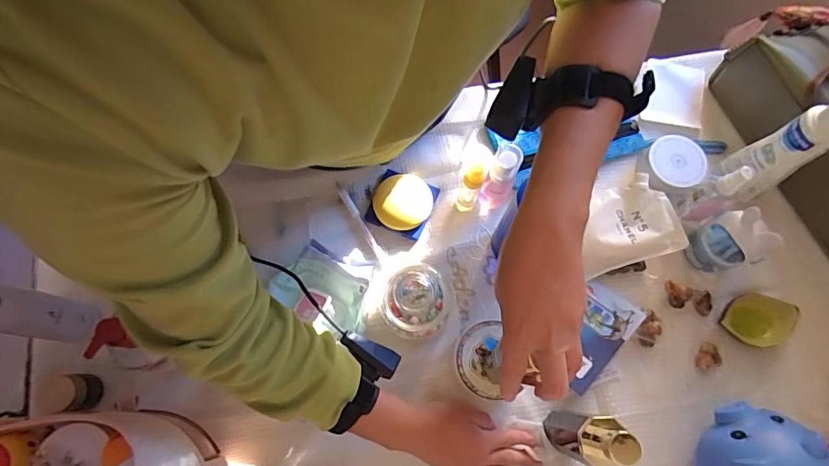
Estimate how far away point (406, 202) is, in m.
0.622
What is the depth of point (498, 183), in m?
0.573
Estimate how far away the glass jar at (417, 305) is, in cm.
56.2
